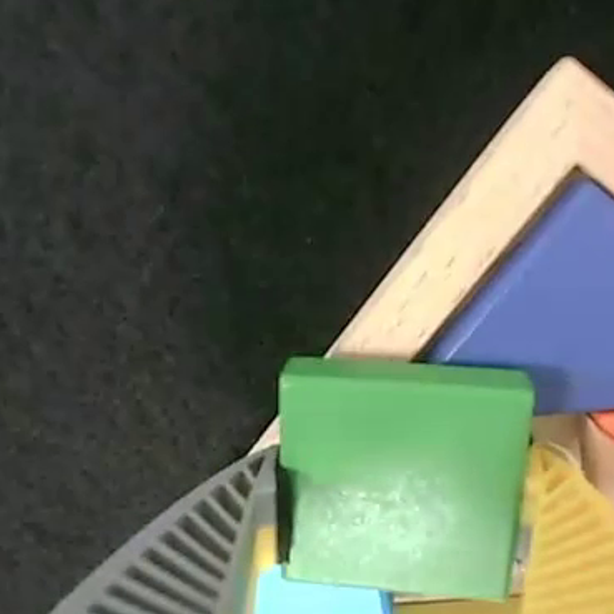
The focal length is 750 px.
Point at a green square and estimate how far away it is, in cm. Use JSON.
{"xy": [405, 455], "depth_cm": 11.2}
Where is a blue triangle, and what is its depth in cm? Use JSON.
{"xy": [593, 307], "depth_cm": 10.9}
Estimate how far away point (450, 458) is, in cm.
11.1
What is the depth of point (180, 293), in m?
0.116
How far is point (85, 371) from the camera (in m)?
0.122
